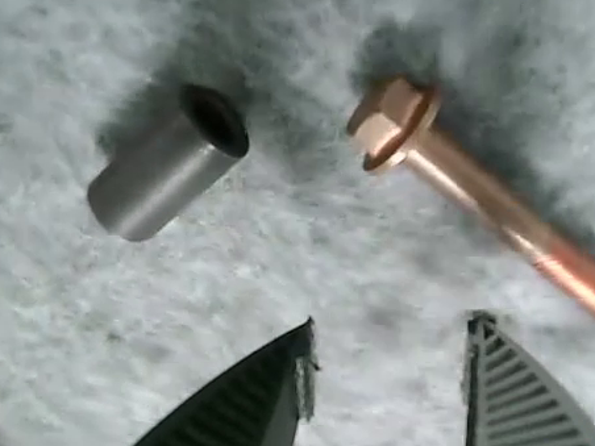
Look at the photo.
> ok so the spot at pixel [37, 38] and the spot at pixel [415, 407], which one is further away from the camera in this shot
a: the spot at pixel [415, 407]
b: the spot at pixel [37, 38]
a
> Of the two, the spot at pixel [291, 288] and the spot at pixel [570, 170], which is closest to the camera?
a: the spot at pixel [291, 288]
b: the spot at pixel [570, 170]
b
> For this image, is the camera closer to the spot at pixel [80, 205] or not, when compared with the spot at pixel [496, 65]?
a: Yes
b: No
b
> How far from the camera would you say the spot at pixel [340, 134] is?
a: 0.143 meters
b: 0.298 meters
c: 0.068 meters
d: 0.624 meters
a
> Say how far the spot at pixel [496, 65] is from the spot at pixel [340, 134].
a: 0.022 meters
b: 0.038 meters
b
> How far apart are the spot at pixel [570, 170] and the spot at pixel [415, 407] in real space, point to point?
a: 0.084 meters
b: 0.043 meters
a
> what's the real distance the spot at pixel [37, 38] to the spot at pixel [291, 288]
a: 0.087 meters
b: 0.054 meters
a
